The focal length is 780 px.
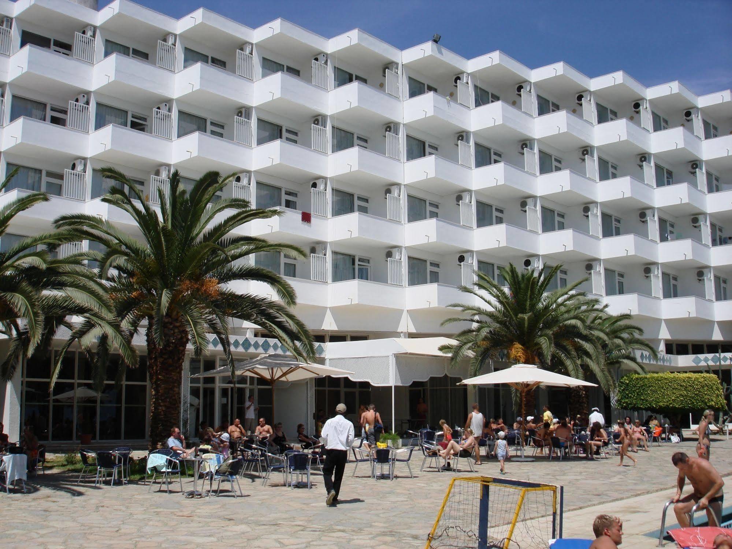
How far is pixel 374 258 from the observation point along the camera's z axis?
3522 cm

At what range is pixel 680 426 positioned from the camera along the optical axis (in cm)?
3791

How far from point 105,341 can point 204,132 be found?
1418 centimetres

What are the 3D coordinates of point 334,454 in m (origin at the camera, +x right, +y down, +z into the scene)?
(-0.55, 3.09, 13.45)

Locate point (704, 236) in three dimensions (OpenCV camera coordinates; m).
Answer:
(18.98, -2.13, 43.91)

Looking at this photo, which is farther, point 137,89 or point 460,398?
point 460,398

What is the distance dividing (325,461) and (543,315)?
16644 millimetres

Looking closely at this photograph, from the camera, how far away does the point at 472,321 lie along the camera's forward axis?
3041 centimetres

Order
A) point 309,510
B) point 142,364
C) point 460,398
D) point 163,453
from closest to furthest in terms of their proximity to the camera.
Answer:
point 309,510 → point 163,453 → point 142,364 → point 460,398

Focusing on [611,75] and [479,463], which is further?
[611,75]

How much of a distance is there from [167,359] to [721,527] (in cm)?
1346

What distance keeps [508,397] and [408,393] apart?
5.51 meters

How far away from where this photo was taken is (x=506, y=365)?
33.1m

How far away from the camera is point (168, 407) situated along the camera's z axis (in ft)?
61.0

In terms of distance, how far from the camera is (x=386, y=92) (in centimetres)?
3634

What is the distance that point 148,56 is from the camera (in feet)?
105

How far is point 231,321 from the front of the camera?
92.6ft

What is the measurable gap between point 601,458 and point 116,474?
565 inches

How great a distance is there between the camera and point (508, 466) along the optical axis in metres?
20.7

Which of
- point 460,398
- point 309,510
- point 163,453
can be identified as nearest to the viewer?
point 309,510

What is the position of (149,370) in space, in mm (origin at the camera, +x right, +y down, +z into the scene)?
(-5225, 2316, 18922)

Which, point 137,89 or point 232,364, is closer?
point 232,364

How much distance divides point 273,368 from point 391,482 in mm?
6073
